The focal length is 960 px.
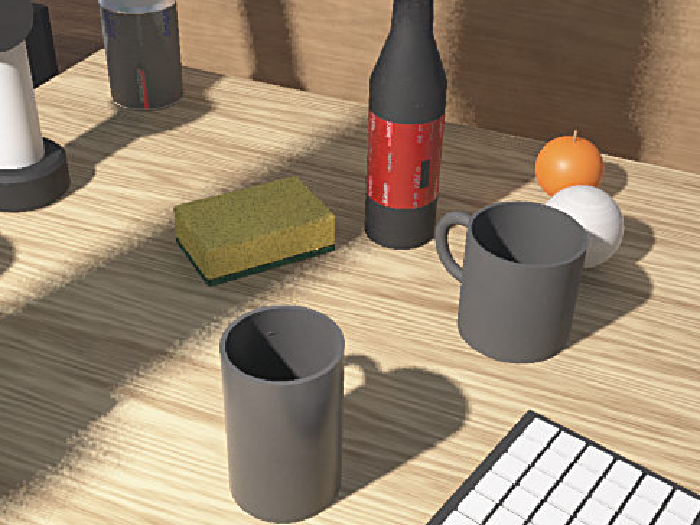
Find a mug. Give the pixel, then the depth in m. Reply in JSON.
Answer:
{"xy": [283, 417], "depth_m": 0.508}

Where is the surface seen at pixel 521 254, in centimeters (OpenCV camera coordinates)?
(13.0, -0.6, 71.7)

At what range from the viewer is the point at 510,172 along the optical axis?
35.33 inches

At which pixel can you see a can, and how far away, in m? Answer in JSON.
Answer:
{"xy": [142, 46], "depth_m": 0.937}

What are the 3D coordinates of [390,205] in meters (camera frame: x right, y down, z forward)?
(0.033, -0.046, 0.765)

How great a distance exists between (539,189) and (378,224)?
0.587 ft

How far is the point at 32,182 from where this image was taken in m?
0.807

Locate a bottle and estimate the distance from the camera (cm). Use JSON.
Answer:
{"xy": [406, 116], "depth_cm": 71.8}

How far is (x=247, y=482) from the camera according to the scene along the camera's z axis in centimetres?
54.6

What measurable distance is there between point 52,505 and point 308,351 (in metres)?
0.173

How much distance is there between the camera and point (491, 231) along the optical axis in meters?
0.700

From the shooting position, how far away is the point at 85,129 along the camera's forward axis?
37.30 inches

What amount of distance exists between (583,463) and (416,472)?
10.2 cm

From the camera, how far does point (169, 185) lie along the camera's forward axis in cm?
86.4

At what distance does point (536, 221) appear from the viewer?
0.698 meters

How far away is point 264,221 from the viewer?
0.754 meters
